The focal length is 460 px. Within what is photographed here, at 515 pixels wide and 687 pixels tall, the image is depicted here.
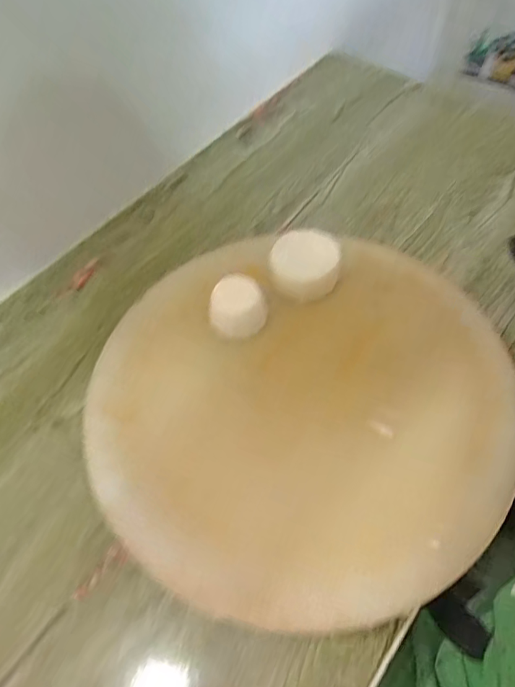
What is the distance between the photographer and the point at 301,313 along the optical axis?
48.5cm

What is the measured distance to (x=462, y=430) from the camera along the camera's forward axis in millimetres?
400

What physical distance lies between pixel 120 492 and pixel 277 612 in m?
0.162

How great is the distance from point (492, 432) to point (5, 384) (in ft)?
1.600

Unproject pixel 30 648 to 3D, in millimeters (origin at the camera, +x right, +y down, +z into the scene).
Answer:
(-183, 247, 360)

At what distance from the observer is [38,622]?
370mm

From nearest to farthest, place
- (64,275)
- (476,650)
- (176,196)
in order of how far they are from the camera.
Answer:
(476,650)
(64,275)
(176,196)

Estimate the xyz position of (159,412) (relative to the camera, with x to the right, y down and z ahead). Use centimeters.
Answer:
(-8.8, 6.4, 41.9)

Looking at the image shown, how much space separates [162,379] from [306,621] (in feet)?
0.800

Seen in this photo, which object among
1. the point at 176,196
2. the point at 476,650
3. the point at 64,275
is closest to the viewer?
the point at 476,650

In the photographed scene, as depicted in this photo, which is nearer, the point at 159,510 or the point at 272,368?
the point at 159,510

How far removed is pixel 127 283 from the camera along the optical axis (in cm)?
55.7

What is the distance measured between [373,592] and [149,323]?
12.76 inches

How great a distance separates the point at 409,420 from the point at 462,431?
0.158ft

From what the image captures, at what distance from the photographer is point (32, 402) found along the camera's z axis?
0.483m

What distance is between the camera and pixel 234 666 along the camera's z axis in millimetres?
331

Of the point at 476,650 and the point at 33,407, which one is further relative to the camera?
the point at 33,407

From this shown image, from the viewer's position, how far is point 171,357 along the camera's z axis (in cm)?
45.2

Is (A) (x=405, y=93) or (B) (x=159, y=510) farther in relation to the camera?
(A) (x=405, y=93)

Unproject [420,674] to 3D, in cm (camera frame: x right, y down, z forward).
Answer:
(14.3, 29.2, 36.3)

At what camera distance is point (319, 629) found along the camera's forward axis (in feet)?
1.085

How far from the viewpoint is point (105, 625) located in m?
0.362

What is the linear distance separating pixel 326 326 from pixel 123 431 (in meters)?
0.222
